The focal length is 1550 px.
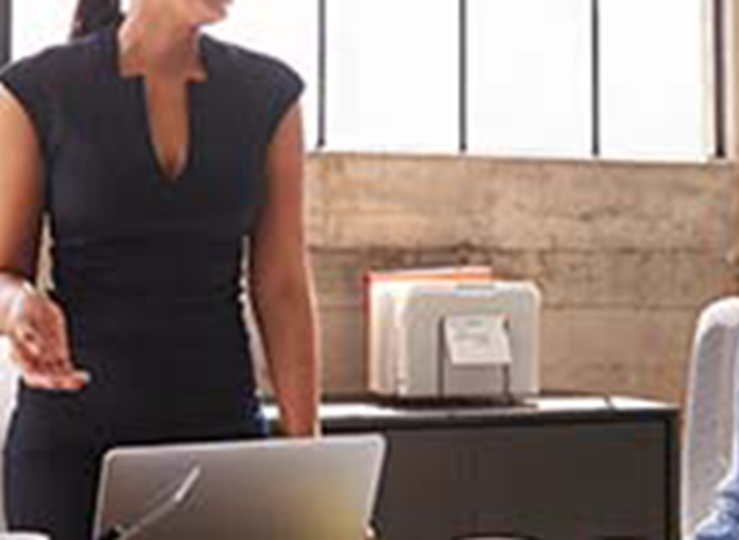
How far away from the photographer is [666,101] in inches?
178

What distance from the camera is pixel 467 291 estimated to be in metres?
3.70

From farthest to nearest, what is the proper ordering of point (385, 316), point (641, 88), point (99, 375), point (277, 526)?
point (641, 88) > point (385, 316) > point (99, 375) > point (277, 526)

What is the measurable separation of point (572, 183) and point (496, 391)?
2.54ft

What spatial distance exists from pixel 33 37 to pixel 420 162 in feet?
3.39

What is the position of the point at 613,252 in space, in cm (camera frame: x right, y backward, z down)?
(67, -426, -5)

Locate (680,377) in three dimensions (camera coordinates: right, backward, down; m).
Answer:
(0.87, -4.32, 0.30)

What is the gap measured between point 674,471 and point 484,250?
787 millimetres

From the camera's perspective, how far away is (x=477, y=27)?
430 cm

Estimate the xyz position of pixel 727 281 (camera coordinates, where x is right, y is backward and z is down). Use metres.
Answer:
(1.02, -4.41, 0.03)

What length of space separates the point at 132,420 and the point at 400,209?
218 cm

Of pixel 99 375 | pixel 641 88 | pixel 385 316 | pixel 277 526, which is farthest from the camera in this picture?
pixel 641 88

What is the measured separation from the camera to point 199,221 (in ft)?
6.53

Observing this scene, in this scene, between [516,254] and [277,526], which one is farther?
[516,254]

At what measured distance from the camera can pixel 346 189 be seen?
398 centimetres

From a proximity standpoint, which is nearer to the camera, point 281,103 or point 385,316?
point 281,103

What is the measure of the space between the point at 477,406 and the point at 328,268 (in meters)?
0.58

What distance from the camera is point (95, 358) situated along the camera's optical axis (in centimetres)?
194

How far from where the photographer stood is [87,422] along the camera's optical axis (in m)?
1.91

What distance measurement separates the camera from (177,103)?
6.72 ft

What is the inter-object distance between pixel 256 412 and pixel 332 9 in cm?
227

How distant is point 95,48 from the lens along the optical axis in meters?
2.04

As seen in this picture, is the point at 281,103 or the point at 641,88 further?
the point at 641,88
